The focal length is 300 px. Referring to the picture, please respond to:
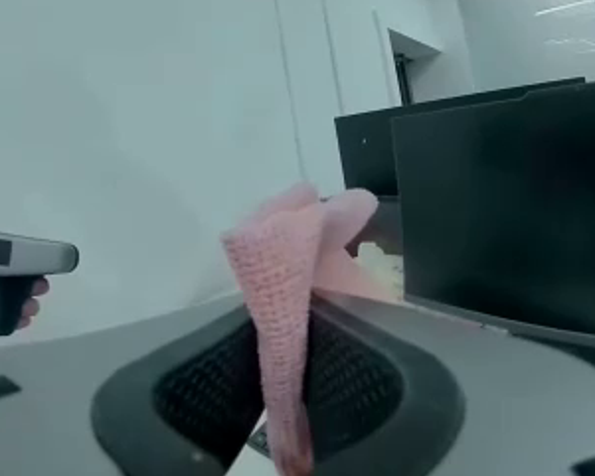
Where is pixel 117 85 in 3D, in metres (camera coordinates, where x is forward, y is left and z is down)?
(0.633, 0.476, -0.372)

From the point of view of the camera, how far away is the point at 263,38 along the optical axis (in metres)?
0.92

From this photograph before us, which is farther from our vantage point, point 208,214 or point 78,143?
point 208,214

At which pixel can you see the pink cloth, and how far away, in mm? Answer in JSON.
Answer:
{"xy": [279, 251], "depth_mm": 83}

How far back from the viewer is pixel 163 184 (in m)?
0.77

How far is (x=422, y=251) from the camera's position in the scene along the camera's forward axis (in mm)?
487

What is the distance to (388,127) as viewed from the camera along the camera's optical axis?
2.313 feet

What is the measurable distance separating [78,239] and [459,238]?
800mm

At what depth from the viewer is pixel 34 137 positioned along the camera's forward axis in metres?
0.53

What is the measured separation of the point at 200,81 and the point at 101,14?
13.69 inches

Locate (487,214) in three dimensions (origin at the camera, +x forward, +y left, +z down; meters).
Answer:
(0.384, -0.261, -0.020)

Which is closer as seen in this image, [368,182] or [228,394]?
[228,394]

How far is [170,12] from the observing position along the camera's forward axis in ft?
2.22

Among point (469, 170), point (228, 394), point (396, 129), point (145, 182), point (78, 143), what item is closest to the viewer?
point (228, 394)

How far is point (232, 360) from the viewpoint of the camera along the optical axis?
0.09m

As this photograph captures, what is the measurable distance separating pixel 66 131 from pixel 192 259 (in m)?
0.49

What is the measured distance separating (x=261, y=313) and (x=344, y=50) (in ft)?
4.89

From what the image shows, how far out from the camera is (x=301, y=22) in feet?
3.39
